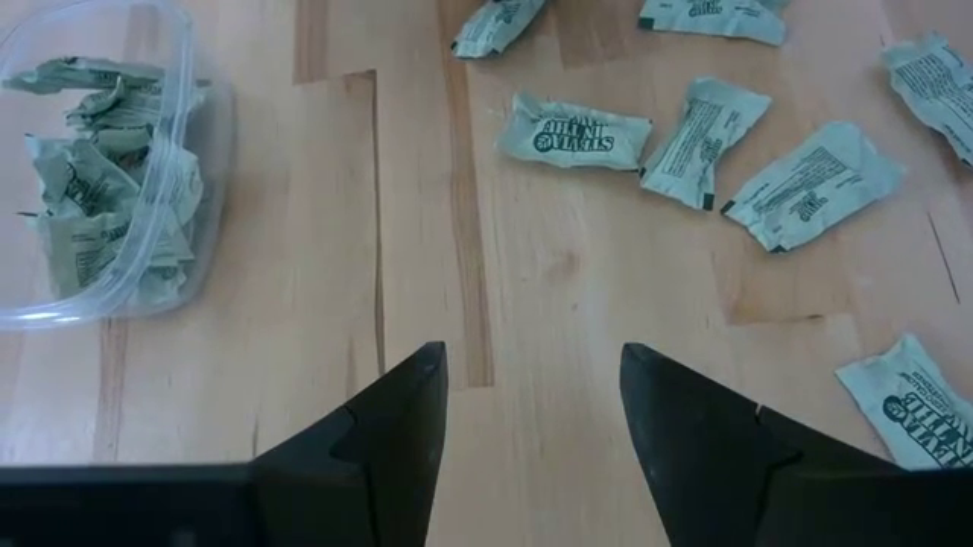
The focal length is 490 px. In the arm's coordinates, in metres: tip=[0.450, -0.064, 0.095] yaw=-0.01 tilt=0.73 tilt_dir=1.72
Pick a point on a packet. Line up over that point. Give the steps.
Packet: pixel (558, 134)
Where the gripper would land: (550, 405)
Offset right in the picture: about 0.009 m
Offset up in the picture: about 0.108 m
Picture right, in the arm's axes = (cos(yaw), sin(yaw)) = (cos(-0.01), sin(-0.01)) = (1.000, -0.010)
Picture up, in the arm's axes = (-sin(yaw), cos(yaw)) = (0.010, 1.000)
Move = offset right * picture right + offset up * picture up = 0.009 * (1.000, -0.010) + 0.108 * (0.010, 1.000) = (0.010, 0.108) m
Target = tip + move = (0.450, -0.064) + (0.010, 0.108) = (0.460, 0.044) m
Distance to move = sqrt(0.010^2 + 0.108^2) = 0.108 m
Already lined up (within 0.02 m)? 0.108 >= 0.02, so no
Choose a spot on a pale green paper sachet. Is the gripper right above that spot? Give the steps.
Pale green paper sachet: pixel (724, 108)
Where the gripper would land: (550, 405)
Offset right in the picture: about 0.076 m
Offset up in the picture: about 0.113 m
Picture right, in the arm's axes = (cos(yaw), sin(yaw)) = (cos(-0.01), sin(-0.01)) = (1.000, -0.010)
Picture up, in the arm's axes = (-sin(yaw), cos(yaw)) = (0.010, 1.000)
Move = offset right * picture right + offset up * picture up = 0.076 * (1.000, -0.010) + 0.113 * (0.010, 1.000) = (0.077, 0.112) m
Target = tip + move = (0.450, -0.064) + (0.077, 0.112) = (0.527, 0.048) m
Distance to move = sqrt(0.077^2 + 0.112^2) = 0.136 m
Lined up (within 0.02 m)? 0.136 >= 0.02, so no
